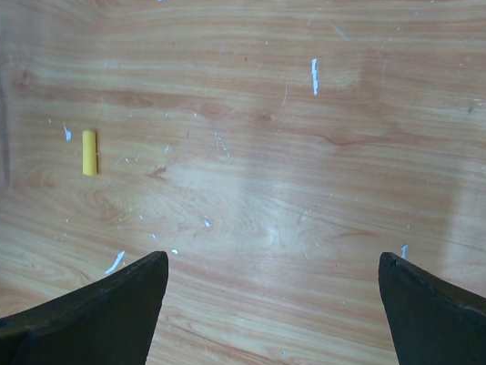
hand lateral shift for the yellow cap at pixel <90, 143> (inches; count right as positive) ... -6.6
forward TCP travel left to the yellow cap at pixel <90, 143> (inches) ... 7.3
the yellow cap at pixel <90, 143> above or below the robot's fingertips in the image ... above
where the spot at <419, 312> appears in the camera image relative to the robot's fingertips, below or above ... below
